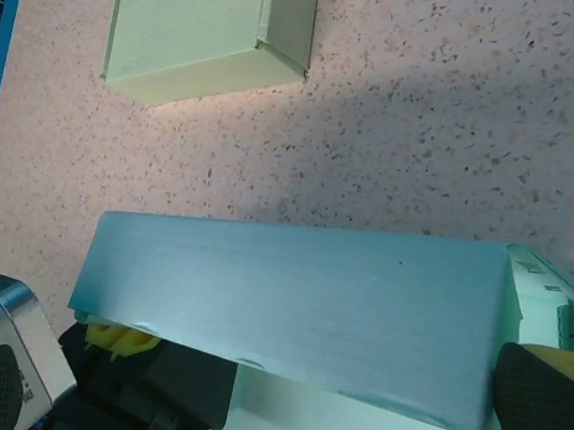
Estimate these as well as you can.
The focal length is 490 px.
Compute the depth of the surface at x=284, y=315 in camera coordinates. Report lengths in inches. 4.9 in
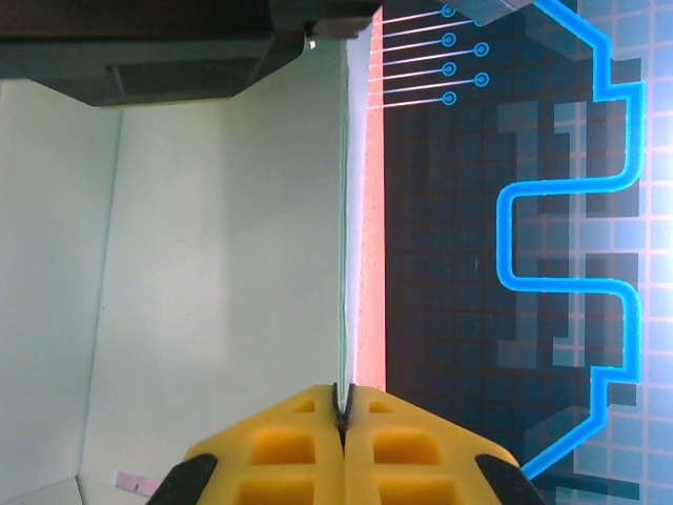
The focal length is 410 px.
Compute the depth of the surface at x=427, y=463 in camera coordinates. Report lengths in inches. 2.7 in
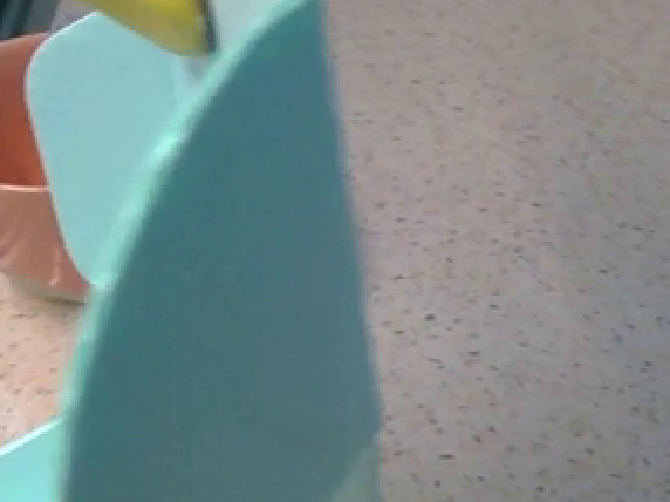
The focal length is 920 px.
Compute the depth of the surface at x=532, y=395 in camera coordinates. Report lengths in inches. 13.9 in
